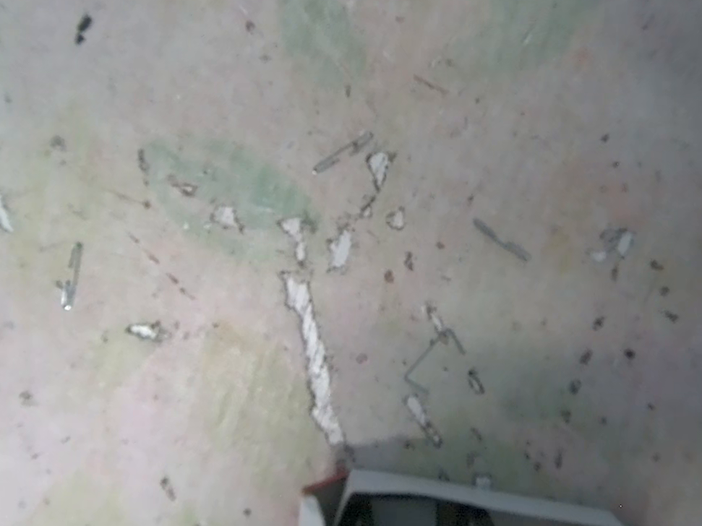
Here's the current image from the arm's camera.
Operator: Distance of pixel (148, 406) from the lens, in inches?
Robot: 4.1
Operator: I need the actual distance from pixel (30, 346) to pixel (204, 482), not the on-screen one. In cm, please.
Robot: 4.3
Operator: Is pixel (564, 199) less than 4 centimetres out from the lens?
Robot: No.
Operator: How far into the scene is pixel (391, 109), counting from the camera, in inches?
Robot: 3.5
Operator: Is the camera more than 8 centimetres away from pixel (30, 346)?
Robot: Yes.
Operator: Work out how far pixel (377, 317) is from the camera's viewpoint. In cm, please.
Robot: 9.4
